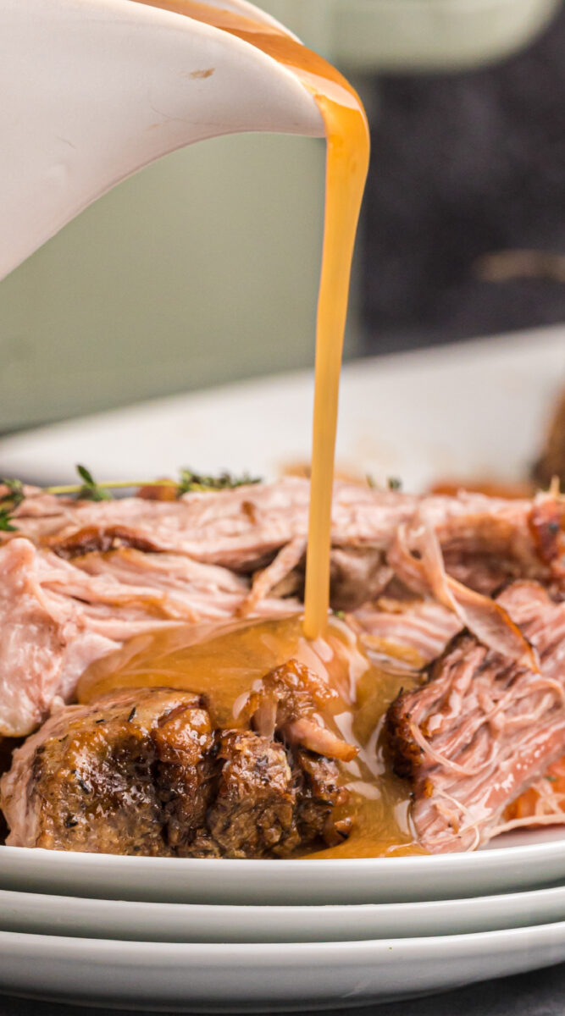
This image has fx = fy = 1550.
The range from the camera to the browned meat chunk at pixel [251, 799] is 16.9 in.
